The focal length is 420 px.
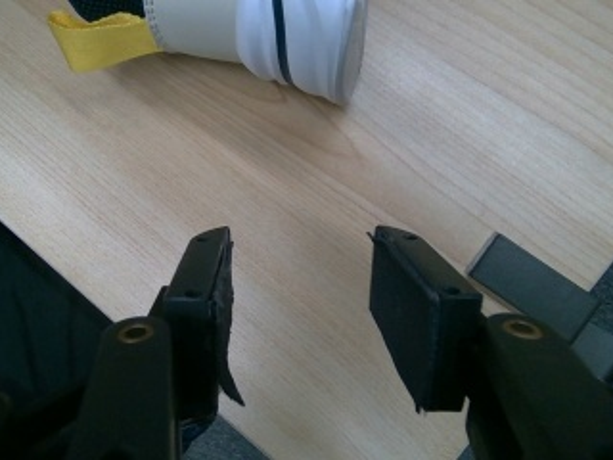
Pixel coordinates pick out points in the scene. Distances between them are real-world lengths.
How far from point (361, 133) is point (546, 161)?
0.075 m

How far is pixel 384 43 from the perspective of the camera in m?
0.180

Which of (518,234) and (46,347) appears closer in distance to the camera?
(518,234)

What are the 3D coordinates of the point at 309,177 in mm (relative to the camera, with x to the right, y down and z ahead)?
(1, -22, 176)

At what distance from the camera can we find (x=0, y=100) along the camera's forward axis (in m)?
0.179

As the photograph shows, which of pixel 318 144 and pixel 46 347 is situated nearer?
pixel 318 144

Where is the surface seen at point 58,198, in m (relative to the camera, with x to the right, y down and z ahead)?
(-0.110, -0.014, 0.175)

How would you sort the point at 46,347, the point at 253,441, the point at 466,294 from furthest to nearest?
the point at 46,347 > the point at 253,441 > the point at 466,294

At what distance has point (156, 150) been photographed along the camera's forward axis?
0.177 meters

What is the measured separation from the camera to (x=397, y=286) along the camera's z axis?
0.090 meters

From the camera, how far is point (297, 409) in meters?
0.168

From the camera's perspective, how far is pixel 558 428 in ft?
0.172

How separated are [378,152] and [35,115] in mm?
154

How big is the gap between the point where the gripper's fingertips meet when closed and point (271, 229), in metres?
0.063

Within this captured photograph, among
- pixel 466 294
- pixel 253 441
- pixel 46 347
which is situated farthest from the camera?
pixel 46 347

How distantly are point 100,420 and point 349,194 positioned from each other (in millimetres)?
138

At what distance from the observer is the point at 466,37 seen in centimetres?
18.0

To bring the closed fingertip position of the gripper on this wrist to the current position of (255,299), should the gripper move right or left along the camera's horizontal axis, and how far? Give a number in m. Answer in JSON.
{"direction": "left", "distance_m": 0.019}

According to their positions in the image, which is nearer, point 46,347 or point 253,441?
point 253,441

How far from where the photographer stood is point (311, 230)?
174 millimetres

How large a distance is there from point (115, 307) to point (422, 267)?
13.9 centimetres

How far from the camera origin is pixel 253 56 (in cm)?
13.3

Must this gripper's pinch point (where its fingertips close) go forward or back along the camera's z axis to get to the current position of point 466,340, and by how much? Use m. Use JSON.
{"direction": "back", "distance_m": 0.037}

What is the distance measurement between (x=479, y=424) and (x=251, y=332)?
0.367 ft

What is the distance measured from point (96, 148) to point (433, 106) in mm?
146

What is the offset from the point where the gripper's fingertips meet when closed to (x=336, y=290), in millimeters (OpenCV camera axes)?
(14, 18, 60)

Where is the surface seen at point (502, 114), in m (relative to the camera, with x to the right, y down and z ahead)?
(0.080, -0.047, 0.178)
